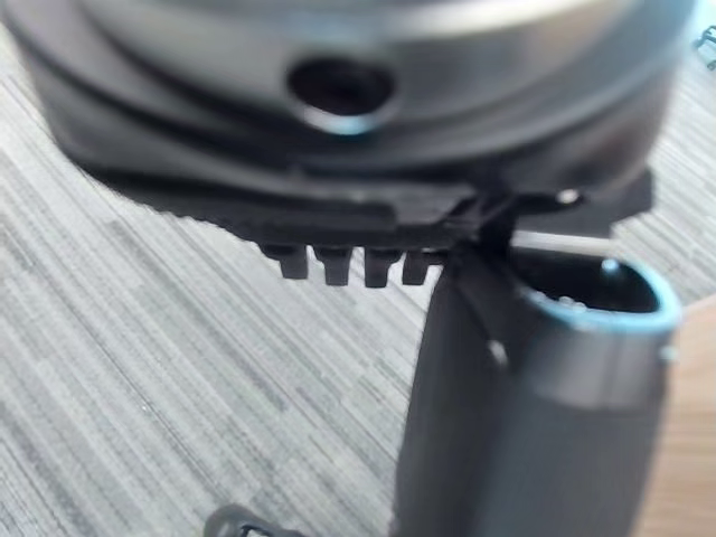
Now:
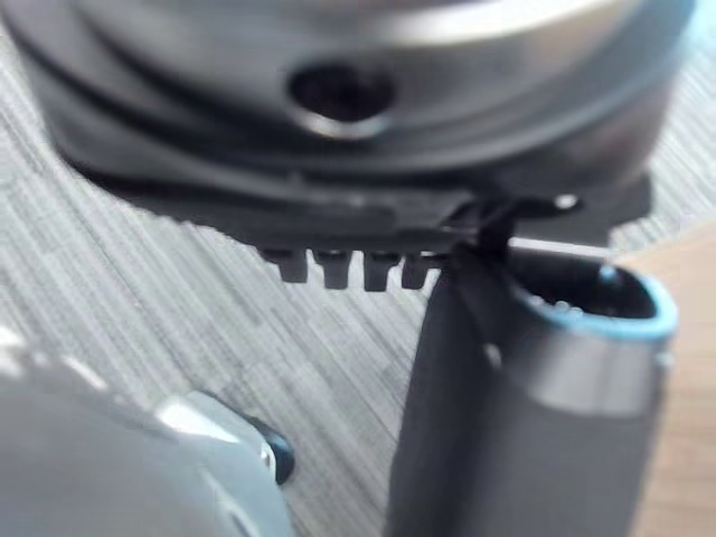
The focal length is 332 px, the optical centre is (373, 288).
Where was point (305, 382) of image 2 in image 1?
[347, 474]
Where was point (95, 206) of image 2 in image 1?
[93, 299]
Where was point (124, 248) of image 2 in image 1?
[127, 343]
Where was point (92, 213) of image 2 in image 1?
[89, 307]
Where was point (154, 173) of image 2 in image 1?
on the gripper
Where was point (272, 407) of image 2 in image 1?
[313, 515]
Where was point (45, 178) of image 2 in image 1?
[35, 274]
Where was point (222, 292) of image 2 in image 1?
[240, 378]
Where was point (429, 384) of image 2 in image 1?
on the gripper
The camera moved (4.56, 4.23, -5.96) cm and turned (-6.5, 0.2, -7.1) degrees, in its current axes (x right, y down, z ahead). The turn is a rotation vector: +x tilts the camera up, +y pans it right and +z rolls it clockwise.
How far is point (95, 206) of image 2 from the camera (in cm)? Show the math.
Match in image 1: (93, 299)
Lens distortion: small
Corrected for the turn = (93, 299) rotated by (6.5, -0.2, 7.1) degrees = (92, 226)
Parallax in y = 226 - 206 = 20 px
Pixels from centre = 226 - 288 = -62 px
Depth = (focal length · move down - pixels from centre · move ahead) / parallax = (332 · 4.23 - (-62) · (-5.96)) / 20 = (1404.36 - 369.52) / 20 = 1034.84 / 20 = 51.7 cm
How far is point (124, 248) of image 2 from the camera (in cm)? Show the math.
Match in image 1: (127, 343)
Lens distortion: small
Corrected for the turn = (127, 343) rotated by (6.5, -0.2, 7.1) degrees = (124, 274)
Parallax in y = 274 - 248 = 26 px
Pixels from centre = 274 - 288 = -14 px
Depth = (focal length · move down - pixels from centre · move ahead) / parallax = (332 · 4.23 - (-14) · (-5.96)) / 26 = (1404.36 - 83.44) / 26 = 1320.92 / 26 = 50.8 cm
